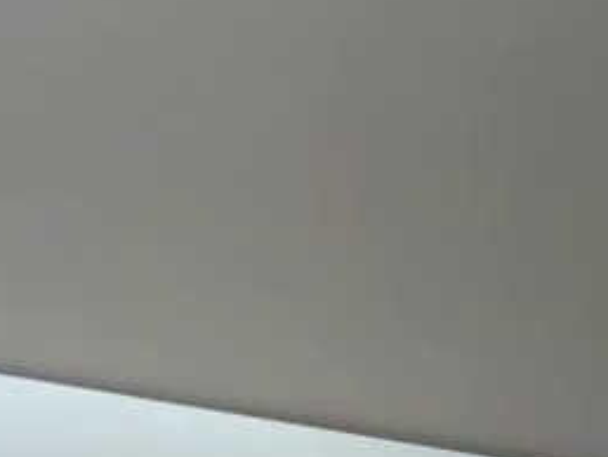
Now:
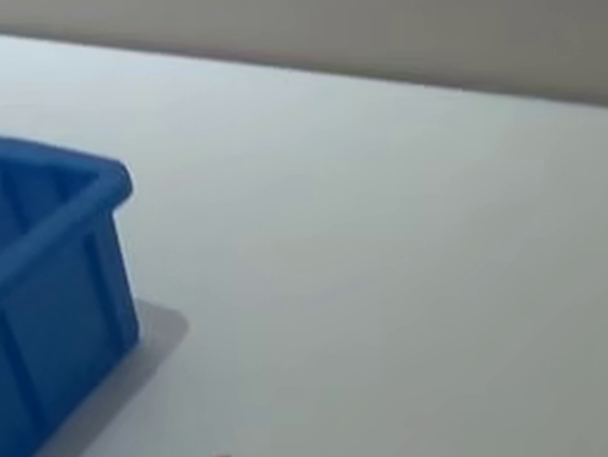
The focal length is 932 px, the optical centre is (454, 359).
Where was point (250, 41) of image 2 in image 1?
[390, 417]
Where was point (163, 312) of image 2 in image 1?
out of view
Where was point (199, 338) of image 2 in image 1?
out of view
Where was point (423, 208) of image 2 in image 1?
out of view
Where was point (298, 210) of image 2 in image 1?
out of view
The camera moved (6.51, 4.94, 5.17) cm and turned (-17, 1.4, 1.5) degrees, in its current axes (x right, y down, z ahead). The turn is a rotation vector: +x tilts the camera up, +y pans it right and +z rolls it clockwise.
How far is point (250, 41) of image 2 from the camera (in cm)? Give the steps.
Same point in image 1: (390, 417)
Lens distortion: small
Without the rotation = (390, 417) rotated by (17, -1.4, -1.5) degrees = (363, 138)
Parallax in x = 363 − 250 = 113 px
Pixels from centre = 363 − 454 = -91 px
Depth = (focal length × move right − pixels from centre × move ahead) / parallax = (932 × 6.51 − (-91) × 5.17) / 113 = (6067.32 − (-470.47)) / 113 = 6537.79 / 113 = 57.9 cm
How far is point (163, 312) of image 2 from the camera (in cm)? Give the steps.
Same point in image 1: out of view, so can't triangulate
Estimated depth ≈ 37.9 cm
